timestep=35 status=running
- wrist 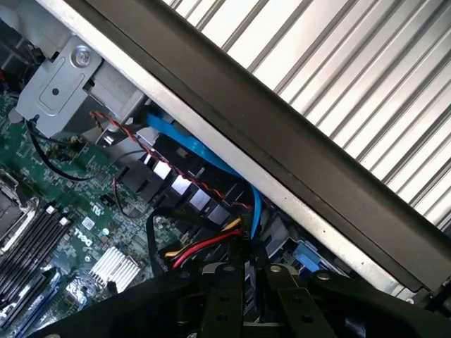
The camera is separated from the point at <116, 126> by 168 mm.
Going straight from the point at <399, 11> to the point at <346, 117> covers 133 mm.
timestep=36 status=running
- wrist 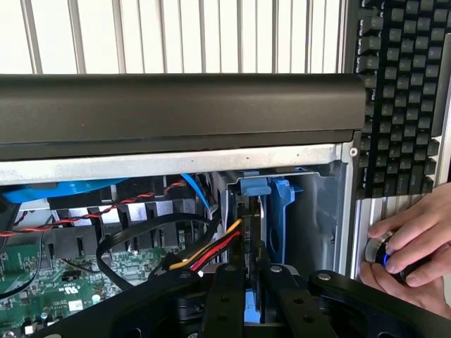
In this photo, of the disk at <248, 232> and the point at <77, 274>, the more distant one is the point at <77, 274>.
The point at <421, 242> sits 326 mm from the camera.
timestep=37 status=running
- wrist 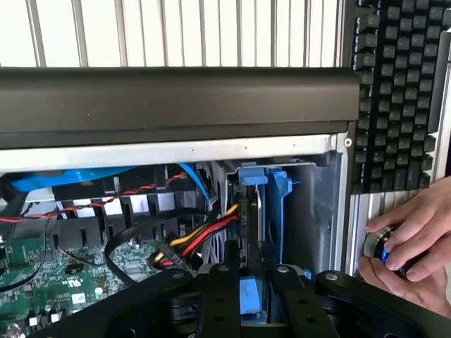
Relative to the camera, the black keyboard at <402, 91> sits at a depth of 314 mm.
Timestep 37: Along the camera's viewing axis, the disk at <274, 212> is 215 mm out.
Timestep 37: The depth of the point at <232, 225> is 182 mm.
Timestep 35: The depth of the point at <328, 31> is 318 mm.
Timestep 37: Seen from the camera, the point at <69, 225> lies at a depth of 214 mm.
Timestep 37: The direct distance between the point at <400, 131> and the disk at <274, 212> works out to 214 mm.
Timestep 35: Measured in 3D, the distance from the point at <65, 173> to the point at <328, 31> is 350 mm.
